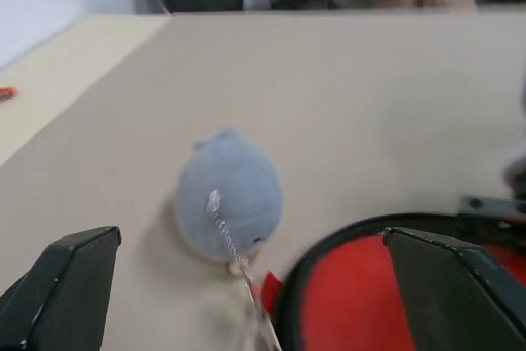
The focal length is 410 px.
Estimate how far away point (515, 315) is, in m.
0.063
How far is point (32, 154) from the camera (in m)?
0.411
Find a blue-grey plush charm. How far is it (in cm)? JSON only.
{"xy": [226, 165], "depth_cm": 26.0}
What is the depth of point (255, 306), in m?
0.248
